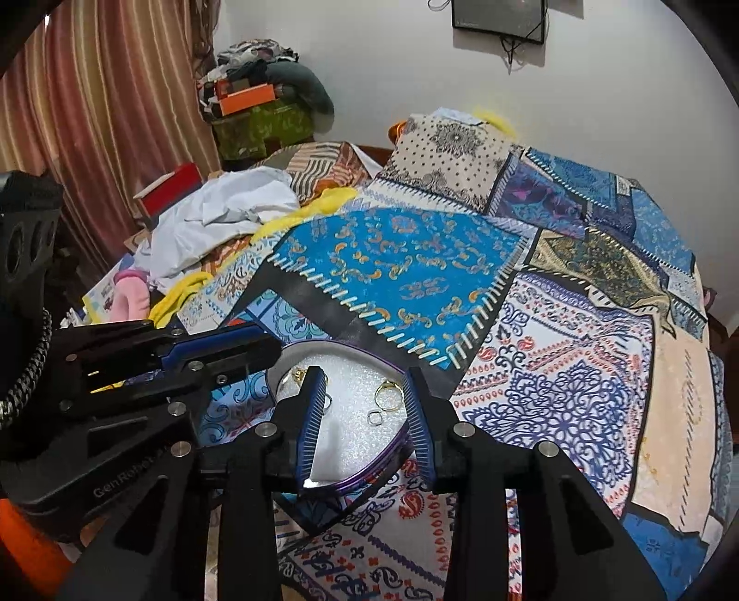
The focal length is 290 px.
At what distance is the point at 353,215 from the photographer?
1.019ft

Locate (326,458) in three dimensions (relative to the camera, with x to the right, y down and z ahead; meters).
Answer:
(-0.019, 0.087, 0.147)

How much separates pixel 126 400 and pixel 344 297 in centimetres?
19.2

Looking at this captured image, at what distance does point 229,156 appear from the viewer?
140.7 centimetres

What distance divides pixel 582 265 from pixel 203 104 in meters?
1.84

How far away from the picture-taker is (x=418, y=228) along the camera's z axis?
0.31m

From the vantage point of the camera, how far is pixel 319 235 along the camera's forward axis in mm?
295

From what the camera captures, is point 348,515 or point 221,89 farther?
point 221,89

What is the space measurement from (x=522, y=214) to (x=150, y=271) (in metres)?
0.83

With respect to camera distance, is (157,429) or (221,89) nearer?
(157,429)

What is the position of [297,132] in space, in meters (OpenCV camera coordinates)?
(-0.359, -0.995, 1.404)

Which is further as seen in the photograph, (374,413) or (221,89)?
(221,89)

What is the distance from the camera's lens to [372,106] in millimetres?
1273

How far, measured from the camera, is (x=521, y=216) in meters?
0.45

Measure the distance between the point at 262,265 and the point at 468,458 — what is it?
0.28m

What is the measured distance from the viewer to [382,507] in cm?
12.3

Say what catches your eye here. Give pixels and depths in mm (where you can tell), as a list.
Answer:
- white-lined tray (295,354): 192 mm
- gold ring (386,396)
- bed (554,352): 194 mm

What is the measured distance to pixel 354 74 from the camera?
1160mm
